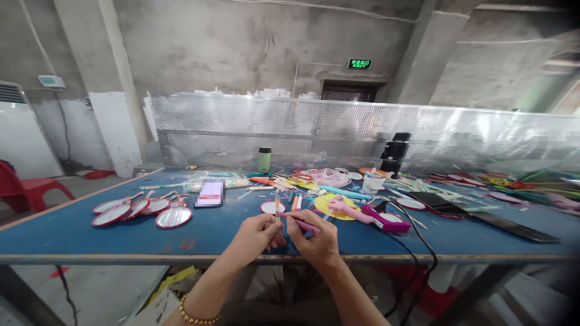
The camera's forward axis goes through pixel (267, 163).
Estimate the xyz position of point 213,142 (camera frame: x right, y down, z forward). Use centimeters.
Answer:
(-30.8, -15.8, 79.8)

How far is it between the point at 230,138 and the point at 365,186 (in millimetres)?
724

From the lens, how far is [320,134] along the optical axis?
2.848ft

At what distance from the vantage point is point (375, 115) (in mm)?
803

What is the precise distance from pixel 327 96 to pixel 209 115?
7.812 ft

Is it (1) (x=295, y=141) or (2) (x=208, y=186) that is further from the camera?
(1) (x=295, y=141)

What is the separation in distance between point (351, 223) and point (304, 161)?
27.62 inches

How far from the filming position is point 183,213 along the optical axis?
0.361 m

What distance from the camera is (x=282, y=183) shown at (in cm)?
60.9

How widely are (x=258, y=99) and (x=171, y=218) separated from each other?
2.538ft

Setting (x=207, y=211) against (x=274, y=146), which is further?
(x=274, y=146)

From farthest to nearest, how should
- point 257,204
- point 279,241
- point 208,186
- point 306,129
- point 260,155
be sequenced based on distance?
1. point 306,129
2. point 260,155
3. point 208,186
4. point 257,204
5. point 279,241

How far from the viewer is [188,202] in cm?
43.3

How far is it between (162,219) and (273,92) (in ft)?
8.092

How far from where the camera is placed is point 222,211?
1.311ft

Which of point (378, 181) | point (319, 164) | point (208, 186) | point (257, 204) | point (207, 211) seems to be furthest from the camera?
point (319, 164)

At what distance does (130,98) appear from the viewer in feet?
6.522

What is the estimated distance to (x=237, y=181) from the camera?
580mm

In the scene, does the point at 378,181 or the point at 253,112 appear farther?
the point at 253,112

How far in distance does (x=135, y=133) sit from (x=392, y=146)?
3333mm

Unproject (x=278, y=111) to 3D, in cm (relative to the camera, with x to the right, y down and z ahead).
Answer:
(5.8, -39.3, 79.4)

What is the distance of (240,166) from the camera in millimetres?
882

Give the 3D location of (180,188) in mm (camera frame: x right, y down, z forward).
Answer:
(-334, 123, 537)
